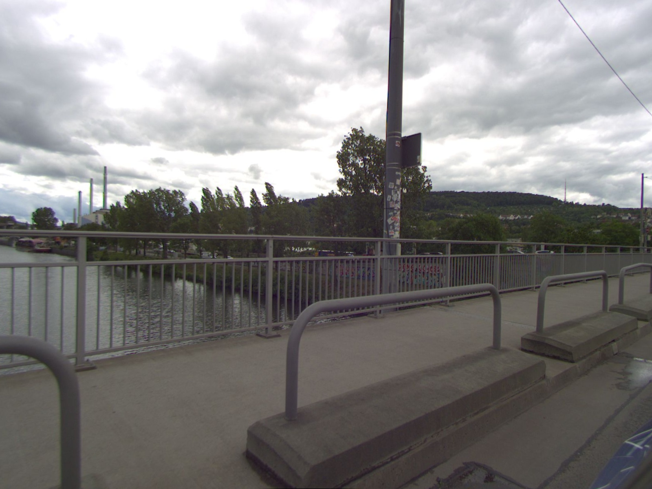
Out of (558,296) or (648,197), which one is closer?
(558,296)

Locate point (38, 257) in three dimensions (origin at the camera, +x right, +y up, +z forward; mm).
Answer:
(-2677, -117, 3678)

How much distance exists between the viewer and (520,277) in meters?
10.8

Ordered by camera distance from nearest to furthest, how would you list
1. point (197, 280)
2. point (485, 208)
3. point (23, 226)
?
point (23, 226) → point (197, 280) → point (485, 208)

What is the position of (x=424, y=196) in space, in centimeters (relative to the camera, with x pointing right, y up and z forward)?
(1666, 789, 6887)

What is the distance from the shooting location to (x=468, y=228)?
53342mm

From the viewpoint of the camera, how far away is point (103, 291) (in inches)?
160

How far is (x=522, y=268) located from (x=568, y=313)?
10.7 feet

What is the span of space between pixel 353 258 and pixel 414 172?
64528mm

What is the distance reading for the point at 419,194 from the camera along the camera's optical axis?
63.7m

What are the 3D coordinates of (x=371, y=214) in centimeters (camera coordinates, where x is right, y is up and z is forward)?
(683, 438, 6123)

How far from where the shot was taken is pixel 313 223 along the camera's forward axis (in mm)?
73170

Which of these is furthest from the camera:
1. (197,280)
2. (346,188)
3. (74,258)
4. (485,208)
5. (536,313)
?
(346,188)

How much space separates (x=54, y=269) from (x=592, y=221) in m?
54.5

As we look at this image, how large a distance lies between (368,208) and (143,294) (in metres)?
62.1

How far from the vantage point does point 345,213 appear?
71.3m

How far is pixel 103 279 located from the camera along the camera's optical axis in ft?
13.3

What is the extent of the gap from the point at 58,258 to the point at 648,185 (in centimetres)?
7054

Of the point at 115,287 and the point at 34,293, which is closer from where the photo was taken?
the point at 34,293

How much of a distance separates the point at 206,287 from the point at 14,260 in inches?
75.4

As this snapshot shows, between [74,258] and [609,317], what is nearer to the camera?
[74,258]

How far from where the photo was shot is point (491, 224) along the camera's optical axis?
2088 inches

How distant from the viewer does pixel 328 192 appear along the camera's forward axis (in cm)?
7309
